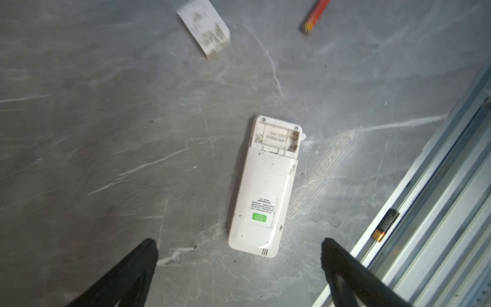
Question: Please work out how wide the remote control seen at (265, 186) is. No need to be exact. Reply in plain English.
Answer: The remote control seen at (265, 186) is roughly 6 cm across.

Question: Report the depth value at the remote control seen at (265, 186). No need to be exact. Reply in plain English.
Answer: Looking through the camera, the remote control seen at (265, 186) is about 19 cm away.

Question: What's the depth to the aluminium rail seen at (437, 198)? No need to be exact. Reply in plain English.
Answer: The depth of the aluminium rail seen at (437, 198) is 20 cm.

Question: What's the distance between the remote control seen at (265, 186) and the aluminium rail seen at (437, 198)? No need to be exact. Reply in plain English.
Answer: Going straight from the remote control seen at (265, 186) to the aluminium rail seen at (437, 198) covers 21 cm.

